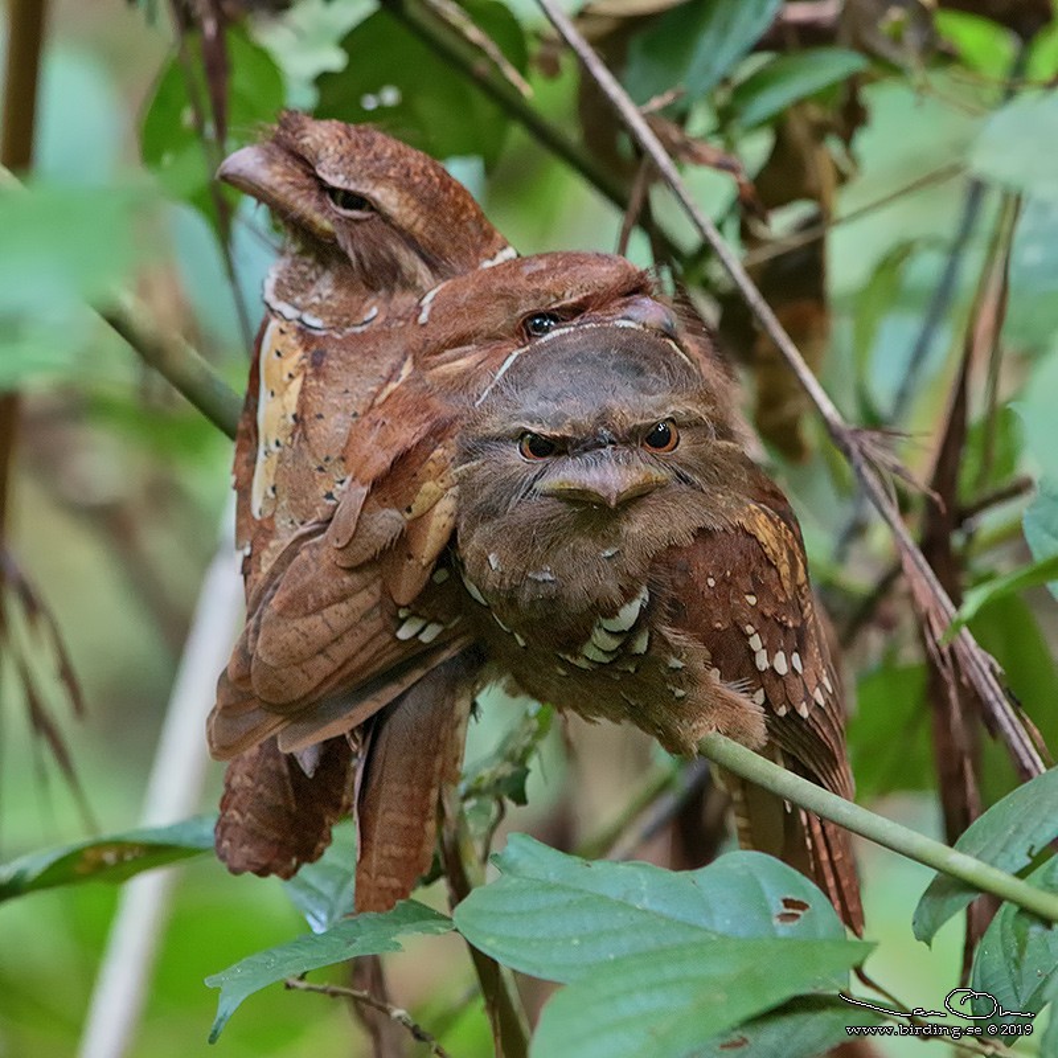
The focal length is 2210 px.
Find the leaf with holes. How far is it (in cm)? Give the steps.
Pixel: (632, 909)
Edges: (455, 914), (828, 901)
Span in pixels = sqrt((828 - 455)**2 + (914 - 901)**2) = 373 px
Real span ~ 11.5 cm
Depth = focal length * real span / span in pixels = 2210 * 11.5 / 373 = 68.1 cm
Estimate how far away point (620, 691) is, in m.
0.837
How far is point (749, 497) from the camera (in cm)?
86.0
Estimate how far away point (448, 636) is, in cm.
84.7
